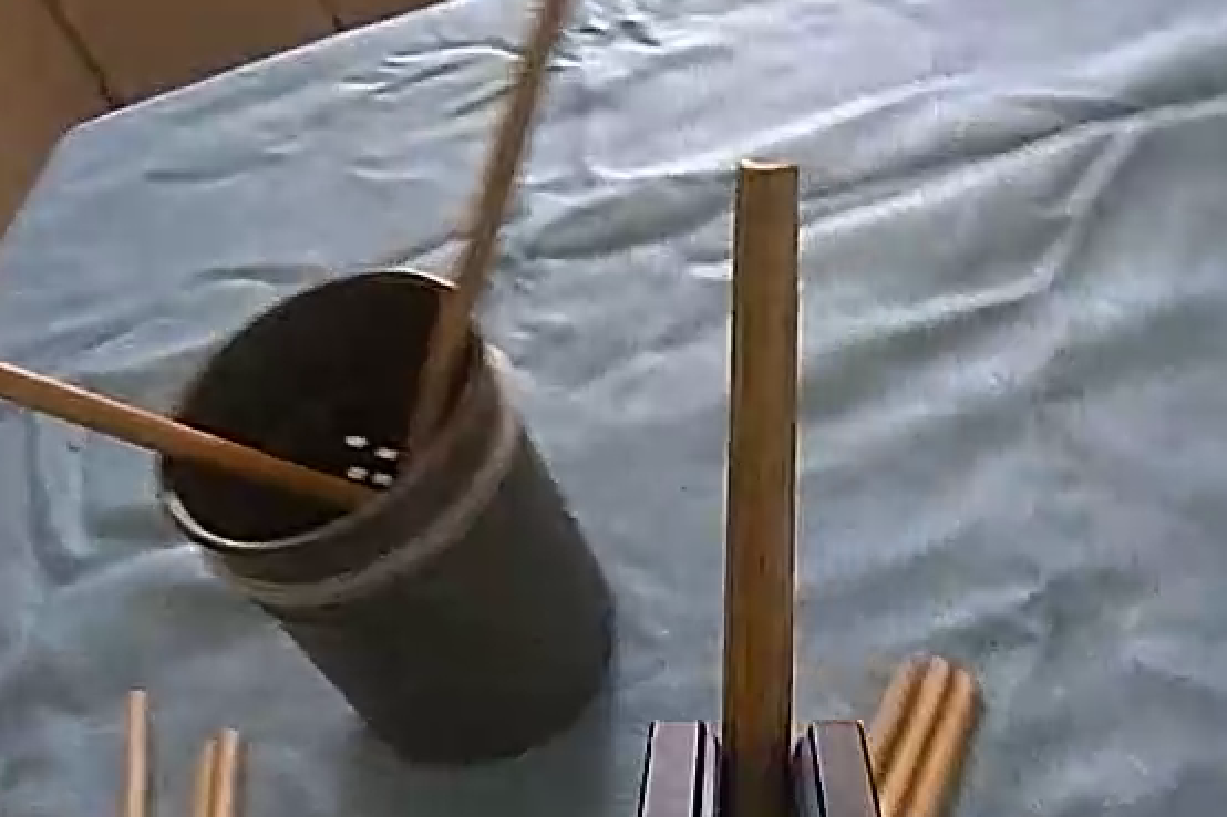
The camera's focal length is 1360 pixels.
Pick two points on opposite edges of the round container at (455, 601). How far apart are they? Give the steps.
True size ~ 12.4 cm
Edge pixels: (250, 321), (543, 738)
Size in the image = sqrt((543 - 250)**2 + (738 - 321)**2) = 510 px
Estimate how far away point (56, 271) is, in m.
0.568
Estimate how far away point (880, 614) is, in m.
0.332
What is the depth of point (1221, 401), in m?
0.345
